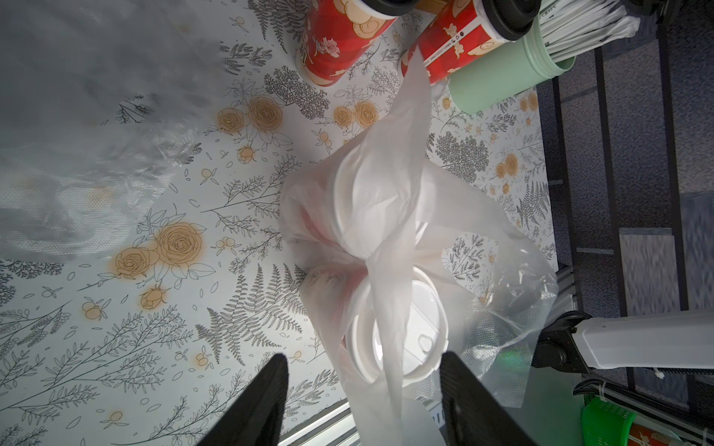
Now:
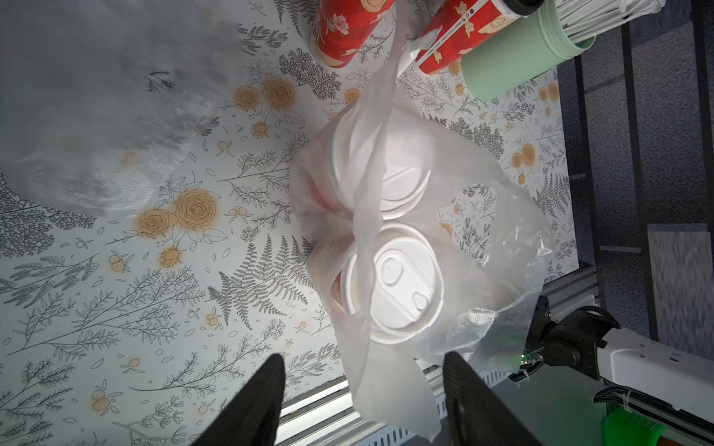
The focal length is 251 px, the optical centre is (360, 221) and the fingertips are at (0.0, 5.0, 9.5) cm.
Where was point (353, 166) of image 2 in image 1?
[361, 216]
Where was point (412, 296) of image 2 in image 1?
[418, 339]
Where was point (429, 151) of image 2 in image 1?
[432, 198]
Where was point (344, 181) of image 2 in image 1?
[349, 230]
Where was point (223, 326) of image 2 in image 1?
[214, 365]
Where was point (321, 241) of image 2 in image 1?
[314, 268]
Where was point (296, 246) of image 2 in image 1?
[289, 274]
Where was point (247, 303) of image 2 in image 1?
[239, 338]
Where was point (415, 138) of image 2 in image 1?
[421, 184]
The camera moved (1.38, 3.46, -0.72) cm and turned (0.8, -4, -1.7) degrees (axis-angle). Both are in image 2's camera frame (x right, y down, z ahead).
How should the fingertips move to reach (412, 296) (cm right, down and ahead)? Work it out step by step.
In image 1: (418, 339)
Lens distortion: small
Corrected for the turn = (418, 339) rotated by (-0.8, 4, 1.7) degrees = (434, 348)
Shift in y = 348 - 296 = 52 px
Pixels from centre = 348 - 221 = 127 px
Depth = (focal length * move down - pixels from centre * move ahead) / shift = (251 * 3.46 - 127 * (-0.72)) / 52 = (868.46 - (-91.44)) / 52 = 959.9 / 52 = 18.5 cm
Right of the camera: about 3.8 cm
Down from the camera: about 5.1 cm
Offset = (right, down, depth) - fingertips = (3.8, 5.1, 18.5) - (0.0, 5.0, 9.5) = (3.8, 0.1, 9.0) cm
Is that point where the fingertips would close? no
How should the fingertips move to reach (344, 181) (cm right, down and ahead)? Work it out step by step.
In image 1: (349, 230)
Lens distortion: small
Corrected for the turn = (349, 230) rotated by (-0.8, 4, 1.7) degrees = (366, 233)
Shift in y = 233 - 181 = 52 px
Pixels from centre = 233 - 221 = 12 px
Depth = (focal length * move down - pixels from centre * move ahead) / shift = (251 * 3.46 - 12 * (-0.72)) / 52 = (868.46 - (-8.64)) / 52 = 877.1 / 52 = 16.9 cm
Right of the camera: about -1.1 cm
Down from the camera: about -2.5 cm
Offset = (right, down, depth) - fingertips = (-1.1, -2.5, 16.9) - (0.0, 5.0, 9.5) = (-1.1, -7.5, 7.4) cm
Is that point where the fingertips would close? no
